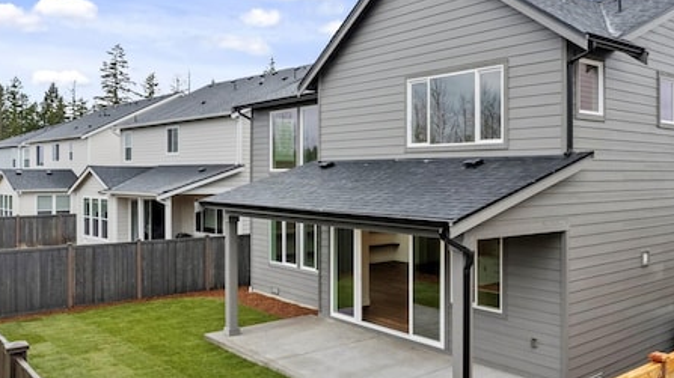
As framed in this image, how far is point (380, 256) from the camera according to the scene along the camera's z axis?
14232mm

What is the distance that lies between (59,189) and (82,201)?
574 cm

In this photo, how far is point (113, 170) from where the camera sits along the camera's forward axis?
25.8 m

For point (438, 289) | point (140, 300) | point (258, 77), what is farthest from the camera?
point (258, 77)

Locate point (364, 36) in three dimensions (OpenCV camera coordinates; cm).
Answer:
(57, -317, 1167)

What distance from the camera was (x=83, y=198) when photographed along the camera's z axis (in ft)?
86.3

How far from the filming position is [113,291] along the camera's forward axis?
14885mm

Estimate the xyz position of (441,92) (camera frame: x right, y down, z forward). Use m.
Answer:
(1.88, -1.74, 10.05)

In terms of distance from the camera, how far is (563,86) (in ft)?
26.3

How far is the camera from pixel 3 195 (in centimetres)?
3341

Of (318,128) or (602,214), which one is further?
(318,128)

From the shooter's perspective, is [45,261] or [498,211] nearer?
[498,211]

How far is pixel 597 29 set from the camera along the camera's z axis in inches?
343

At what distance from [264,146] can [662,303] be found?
35.8 ft

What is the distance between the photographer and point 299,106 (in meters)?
15.0

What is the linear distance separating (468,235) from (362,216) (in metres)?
1.81

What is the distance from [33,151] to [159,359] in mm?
34042

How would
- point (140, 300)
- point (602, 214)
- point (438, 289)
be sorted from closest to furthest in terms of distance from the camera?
point (602, 214), point (438, 289), point (140, 300)

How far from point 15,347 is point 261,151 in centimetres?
1177

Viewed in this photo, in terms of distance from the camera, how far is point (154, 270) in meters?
15.5

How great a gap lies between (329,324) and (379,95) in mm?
4821

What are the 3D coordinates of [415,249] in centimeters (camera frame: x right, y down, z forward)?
(158, 120, 1130)

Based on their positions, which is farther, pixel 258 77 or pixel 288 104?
pixel 258 77
